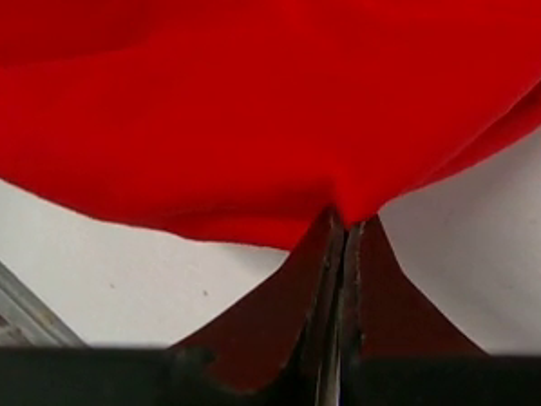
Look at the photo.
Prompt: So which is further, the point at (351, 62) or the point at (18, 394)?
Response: The point at (351, 62) is more distant.

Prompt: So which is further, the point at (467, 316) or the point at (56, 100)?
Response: The point at (467, 316) is more distant.

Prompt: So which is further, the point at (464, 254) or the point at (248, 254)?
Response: The point at (248, 254) is more distant.

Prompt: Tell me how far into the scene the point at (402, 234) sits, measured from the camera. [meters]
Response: Approximately 0.307 meters.

